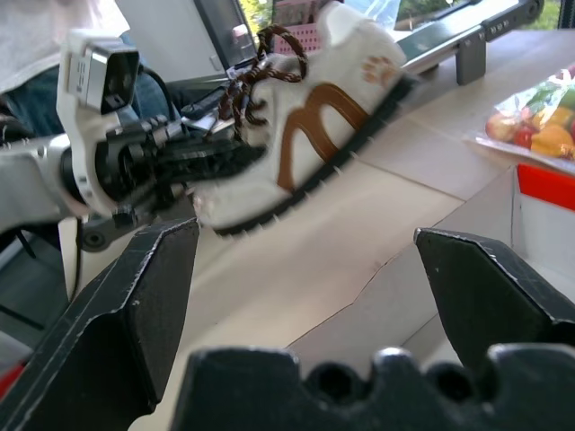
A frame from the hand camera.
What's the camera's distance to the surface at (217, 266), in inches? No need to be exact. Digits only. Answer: 14
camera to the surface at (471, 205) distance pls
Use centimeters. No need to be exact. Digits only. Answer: 22
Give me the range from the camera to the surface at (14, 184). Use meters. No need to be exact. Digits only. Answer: 0.25
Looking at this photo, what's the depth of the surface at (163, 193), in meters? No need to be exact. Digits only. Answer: 0.26
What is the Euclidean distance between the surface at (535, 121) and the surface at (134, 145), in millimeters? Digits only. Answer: 351
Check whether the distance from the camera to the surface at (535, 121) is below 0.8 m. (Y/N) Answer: Y
